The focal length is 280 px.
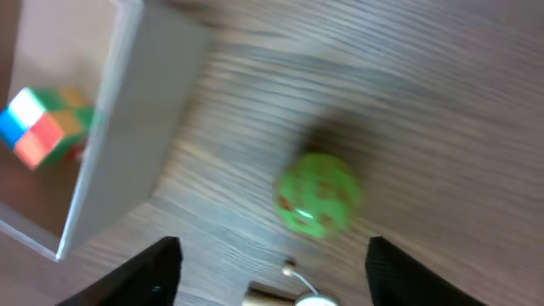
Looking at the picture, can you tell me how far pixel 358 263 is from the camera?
0.26 m

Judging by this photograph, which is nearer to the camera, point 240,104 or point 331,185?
point 331,185

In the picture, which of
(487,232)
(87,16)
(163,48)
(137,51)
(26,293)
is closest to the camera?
(137,51)

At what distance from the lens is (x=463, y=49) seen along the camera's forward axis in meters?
0.20

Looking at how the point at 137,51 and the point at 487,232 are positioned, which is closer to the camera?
the point at 137,51

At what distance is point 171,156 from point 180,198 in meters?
0.04

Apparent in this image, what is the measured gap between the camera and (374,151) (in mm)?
232

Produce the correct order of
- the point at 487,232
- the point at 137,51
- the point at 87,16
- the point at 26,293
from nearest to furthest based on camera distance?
the point at 137,51 < the point at 487,232 < the point at 87,16 < the point at 26,293

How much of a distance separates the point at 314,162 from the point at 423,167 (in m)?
0.10

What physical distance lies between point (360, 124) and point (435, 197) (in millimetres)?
89

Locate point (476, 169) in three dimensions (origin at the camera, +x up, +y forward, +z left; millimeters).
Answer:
(-14, 220, -166)

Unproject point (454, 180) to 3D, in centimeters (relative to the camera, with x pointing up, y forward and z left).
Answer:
(-2.4, 22.5, -15.2)

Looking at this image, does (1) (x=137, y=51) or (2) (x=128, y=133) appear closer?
(1) (x=137, y=51)

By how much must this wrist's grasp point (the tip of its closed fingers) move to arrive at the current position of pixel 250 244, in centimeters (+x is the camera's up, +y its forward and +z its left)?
(-6.0, 18.7, 1.9)

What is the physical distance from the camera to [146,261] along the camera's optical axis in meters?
0.07

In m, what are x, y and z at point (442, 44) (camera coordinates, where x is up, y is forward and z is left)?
(0.079, 0.202, -0.128)

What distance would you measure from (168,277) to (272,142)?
17.2cm

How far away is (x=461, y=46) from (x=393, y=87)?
0.176 feet

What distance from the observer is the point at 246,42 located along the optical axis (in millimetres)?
229

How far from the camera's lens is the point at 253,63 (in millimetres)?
233

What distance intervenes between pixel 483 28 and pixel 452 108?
0.189 feet

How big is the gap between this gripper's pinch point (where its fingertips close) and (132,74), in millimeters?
128

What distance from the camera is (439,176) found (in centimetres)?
22.7

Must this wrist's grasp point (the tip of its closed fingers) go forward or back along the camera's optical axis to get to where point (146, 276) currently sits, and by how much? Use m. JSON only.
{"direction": "back", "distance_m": 0.024}

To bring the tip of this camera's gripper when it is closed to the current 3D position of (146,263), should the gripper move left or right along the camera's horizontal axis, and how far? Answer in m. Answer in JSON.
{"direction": "left", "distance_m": 0.032}

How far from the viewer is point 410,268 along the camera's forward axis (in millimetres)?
69

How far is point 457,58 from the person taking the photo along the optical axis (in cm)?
20.2
